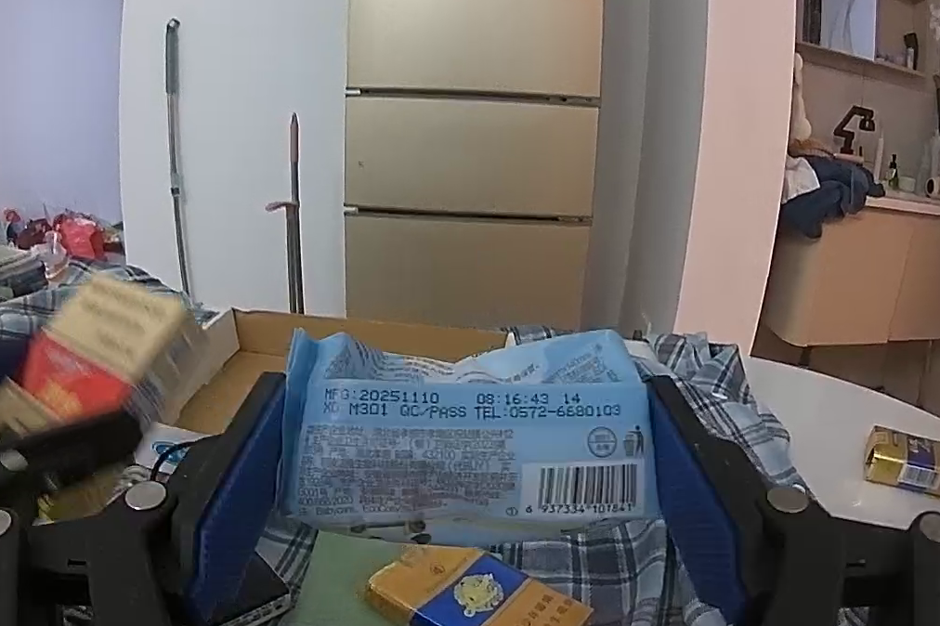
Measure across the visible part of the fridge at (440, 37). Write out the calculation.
Actual size ≈ 51.2 cm
Edges: (348, 34), (601, 43)
Size in pixels = √((601 − 348)² + (43 − 34)²) = 253 px
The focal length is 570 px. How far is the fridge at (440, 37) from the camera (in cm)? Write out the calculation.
Distance from the camera = focal length × actual size / size in pixels = 570 × 51.2 / 253 = 115.4 cm
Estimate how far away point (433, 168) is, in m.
1.154
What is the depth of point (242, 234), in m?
1.732
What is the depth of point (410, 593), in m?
0.205
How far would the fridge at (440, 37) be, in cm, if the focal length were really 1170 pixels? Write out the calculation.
Distance from the camera = focal length × actual size / size in pixels = 1170 × 51.2 / 253 = 236.8 cm
